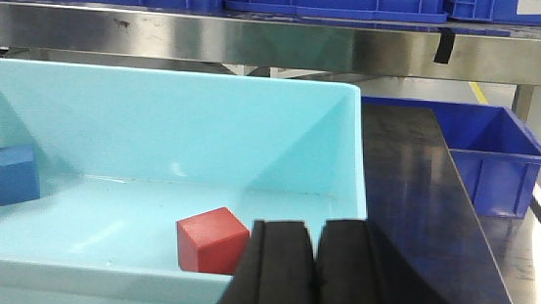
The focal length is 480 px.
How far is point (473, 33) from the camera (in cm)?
59.0
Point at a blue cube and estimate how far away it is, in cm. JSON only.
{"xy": [18, 175], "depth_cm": 37.3}
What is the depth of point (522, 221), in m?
1.15
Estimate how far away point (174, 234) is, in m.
0.35
